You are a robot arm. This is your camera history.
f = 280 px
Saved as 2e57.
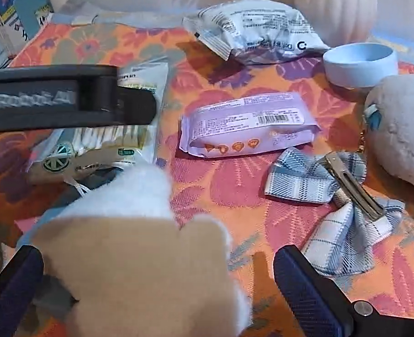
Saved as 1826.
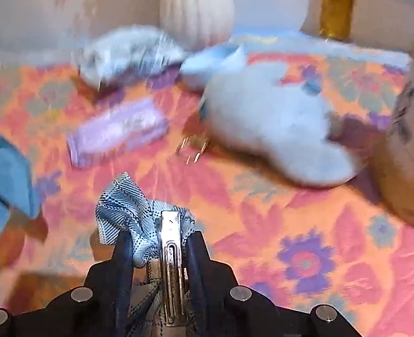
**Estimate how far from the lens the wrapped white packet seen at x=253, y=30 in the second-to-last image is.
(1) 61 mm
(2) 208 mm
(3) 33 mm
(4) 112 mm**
(2)

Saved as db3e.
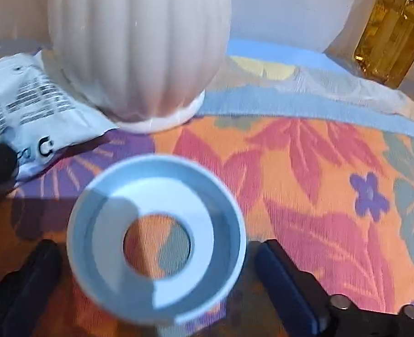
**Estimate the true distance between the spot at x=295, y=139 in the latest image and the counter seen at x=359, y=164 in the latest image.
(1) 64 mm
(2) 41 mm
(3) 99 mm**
(2)

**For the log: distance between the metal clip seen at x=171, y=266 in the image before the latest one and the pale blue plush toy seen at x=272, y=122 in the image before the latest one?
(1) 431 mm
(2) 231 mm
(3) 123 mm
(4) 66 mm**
(3)

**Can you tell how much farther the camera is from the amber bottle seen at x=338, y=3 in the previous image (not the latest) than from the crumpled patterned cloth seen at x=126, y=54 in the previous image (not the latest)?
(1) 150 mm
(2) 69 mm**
(2)

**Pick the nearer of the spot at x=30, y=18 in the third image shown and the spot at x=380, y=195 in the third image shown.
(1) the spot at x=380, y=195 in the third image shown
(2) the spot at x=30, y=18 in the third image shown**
(1)

